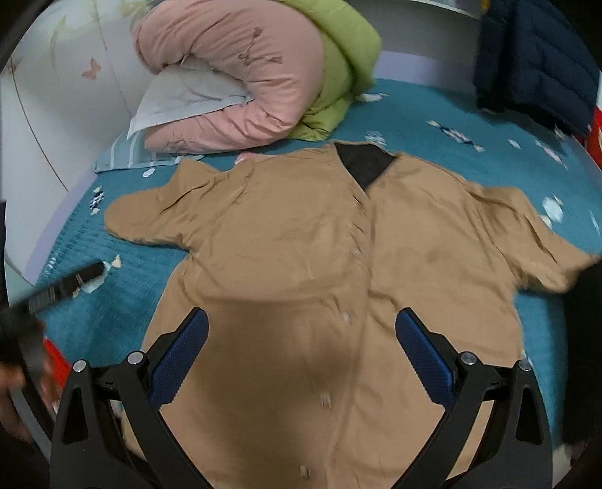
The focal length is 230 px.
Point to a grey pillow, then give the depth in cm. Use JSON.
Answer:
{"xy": [181, 98], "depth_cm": 40.7}

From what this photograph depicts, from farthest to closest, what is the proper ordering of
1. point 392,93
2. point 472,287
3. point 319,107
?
point 392,93 > point 319,107 > point 472,287

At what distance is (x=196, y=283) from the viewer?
0.881 ft

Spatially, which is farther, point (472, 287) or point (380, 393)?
point (472, 287)

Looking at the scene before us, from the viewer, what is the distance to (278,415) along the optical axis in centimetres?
17.8

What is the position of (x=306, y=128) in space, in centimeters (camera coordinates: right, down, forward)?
(1.1, -26.4, 48.0)

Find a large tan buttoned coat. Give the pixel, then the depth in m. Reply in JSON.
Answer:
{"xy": [301, 256], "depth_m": 0.281}

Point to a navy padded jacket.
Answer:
(534, 60)

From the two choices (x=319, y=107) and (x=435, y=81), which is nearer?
(x=319, y=107)

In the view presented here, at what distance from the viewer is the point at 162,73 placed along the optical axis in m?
0.393

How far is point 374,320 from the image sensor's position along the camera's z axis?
0.228 metres

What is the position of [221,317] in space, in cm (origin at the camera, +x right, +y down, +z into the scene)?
(-9.1, 8.3, 24.4)

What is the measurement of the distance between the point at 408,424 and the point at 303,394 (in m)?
0.112

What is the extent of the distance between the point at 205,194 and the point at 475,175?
53.0cm

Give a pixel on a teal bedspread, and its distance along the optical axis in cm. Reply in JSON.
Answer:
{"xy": [421, 124], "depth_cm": 49.3}

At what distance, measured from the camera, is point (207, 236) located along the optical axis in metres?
0.307

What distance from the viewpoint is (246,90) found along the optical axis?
1.341 ft

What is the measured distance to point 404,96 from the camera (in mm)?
612

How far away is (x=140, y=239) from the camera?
350mm

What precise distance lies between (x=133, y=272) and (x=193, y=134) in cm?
32.6

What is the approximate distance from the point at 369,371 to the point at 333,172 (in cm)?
30.3
